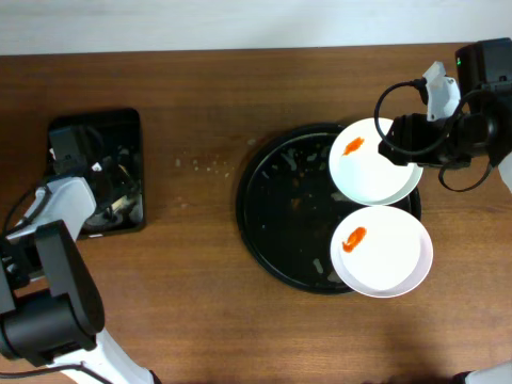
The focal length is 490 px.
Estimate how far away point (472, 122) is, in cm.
52.0
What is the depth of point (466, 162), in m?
0.667
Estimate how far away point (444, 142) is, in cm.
60.9
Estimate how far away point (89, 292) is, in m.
0.514
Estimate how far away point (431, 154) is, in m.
0.638
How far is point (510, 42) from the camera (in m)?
0.534
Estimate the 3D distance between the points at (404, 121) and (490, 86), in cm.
13.5
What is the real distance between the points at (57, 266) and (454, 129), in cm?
47.0
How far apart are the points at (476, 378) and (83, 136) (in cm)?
67.9
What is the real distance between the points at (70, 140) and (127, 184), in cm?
15.3
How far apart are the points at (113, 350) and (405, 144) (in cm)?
45.5
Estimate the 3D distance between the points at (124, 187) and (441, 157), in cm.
55.2
